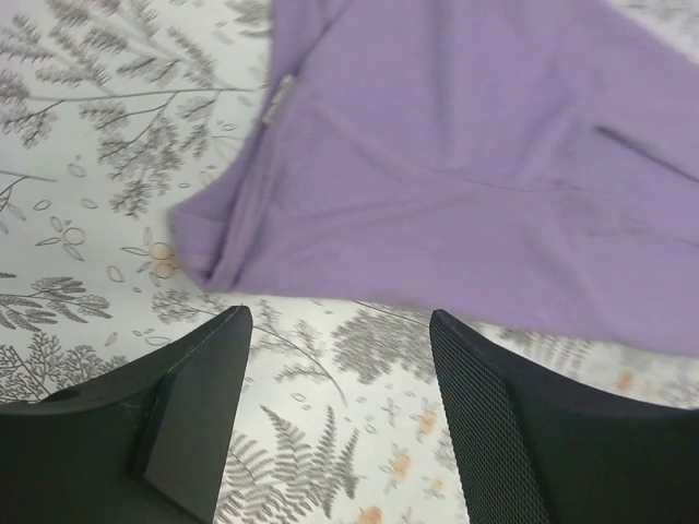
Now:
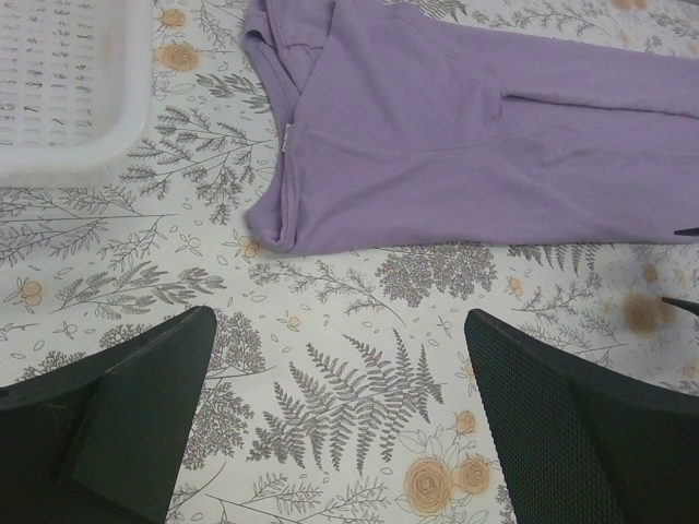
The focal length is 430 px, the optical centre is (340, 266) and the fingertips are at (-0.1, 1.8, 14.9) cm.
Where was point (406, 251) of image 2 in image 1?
[384, 310]
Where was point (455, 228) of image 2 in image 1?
[455, 297]
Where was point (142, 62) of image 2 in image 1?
out of view
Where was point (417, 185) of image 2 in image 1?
[435, 226]
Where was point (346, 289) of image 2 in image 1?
[287, 347]
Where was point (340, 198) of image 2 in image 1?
[325, 224]
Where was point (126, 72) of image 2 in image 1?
out of view
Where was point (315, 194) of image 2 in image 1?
[290, 208]
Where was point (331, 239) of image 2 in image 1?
[290, 278]
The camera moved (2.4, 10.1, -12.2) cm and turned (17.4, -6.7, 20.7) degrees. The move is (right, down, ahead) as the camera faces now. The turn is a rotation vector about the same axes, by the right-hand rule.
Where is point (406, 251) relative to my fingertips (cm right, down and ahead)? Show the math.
Match in image 1: (384, 310)
Lens distortion: small
Corrected for the turn = (384, 310) rotated by (-17.4, 6.7, -20.7) degrees = (479, 420)
Disparity in y = 420 - 251 = 169 px
Pixels from centre = 420 - 266 = 154 px
Depth = (focal length * move down - pixels from centre * move ahead) / disparity = (430 * 10.1 - 154 * (-12.2)) / 169 = (4343 - (-1878.8)) / 169 = 6221.8 / 169 = 36.8 cm
Right of the camera = (x - centre x) * depth / focal length = (406 - 340) * 36.8 / 430 = 5.6 cm
Down from the camera = (y - centre y) * depth / focal length = (251 - 266) * 36.8 / 430 = -1.3 cm
From the fingertips = (right, down, depth) - fingertips = (5.6, -1.3, 36.8) - (-0.1, 1.8, 14.9) = (5.7, -3.1, 21.9) cm
Would the fingertips close on that exact spot? no
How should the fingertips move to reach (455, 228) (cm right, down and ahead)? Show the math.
Match in image 1: (455, 297)
Lens distortion: small
Corrected for the turn = (455, 297) rotated by (-17.4, 6.7, -20.7) degrees = (547, 378)
Disparity in y = 378 - 228 = 150 px
Pixels from centre = 378 - 266 = 112 px
Depth = (focal length * move down - pixels from centre * move ahead) / disparity = (430 * 10.1 - 112 * (-12.2)) / 150 = (4343 - (-1366.4)) / 150 = 5709.4 / 150 = 38.1 cm
Right of the camera = (x - centre x) * depth / focal length = (455 - 340) * 38.1 / 430 = 10.2 cm
Down from the camera = (y - centre y) * depth / focal length = (228 - 266) * 38.1 / 430 = -3.4 cm
From the fingertips = (right, down, depth) - fingertips = (10.2, -3.4, 38.1) - (-0.1, 1.8, 14.9) = (10.3, -5.2, 23.2) cm
Would the fingertips close on that exact spot? no
